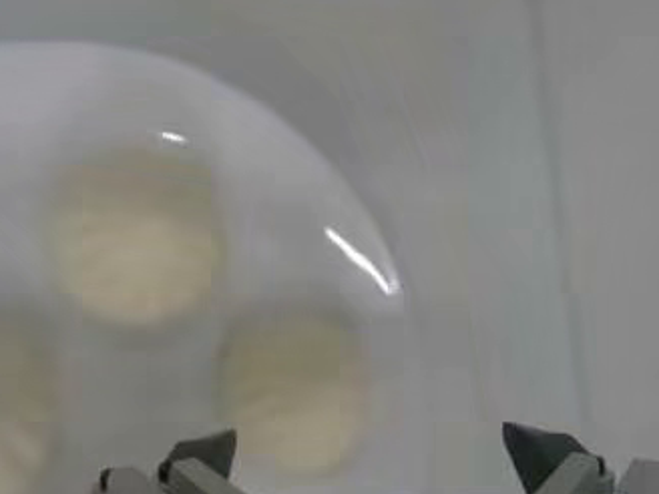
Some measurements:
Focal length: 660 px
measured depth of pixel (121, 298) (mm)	308
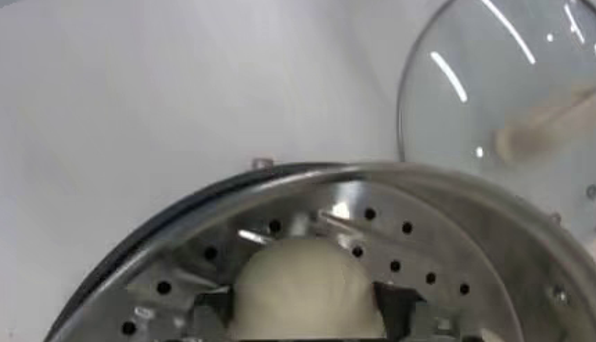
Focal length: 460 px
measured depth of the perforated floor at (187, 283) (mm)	222
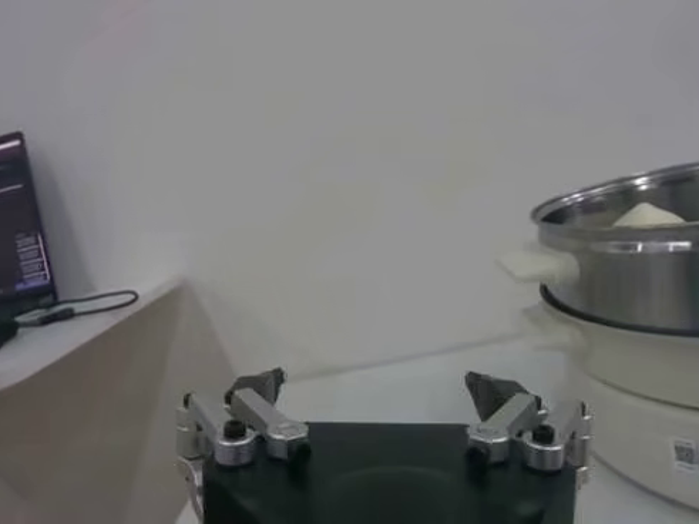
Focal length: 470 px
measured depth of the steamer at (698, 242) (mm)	273
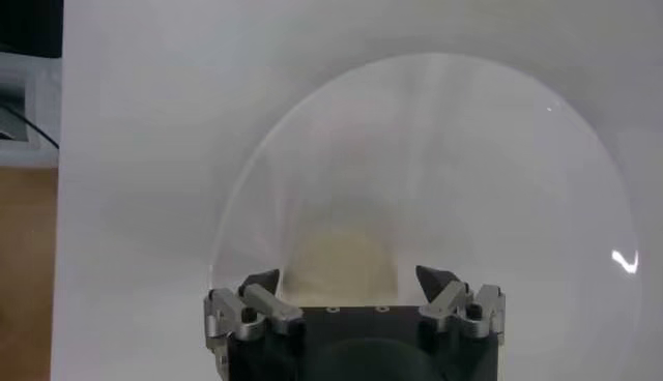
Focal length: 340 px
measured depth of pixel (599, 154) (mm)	243
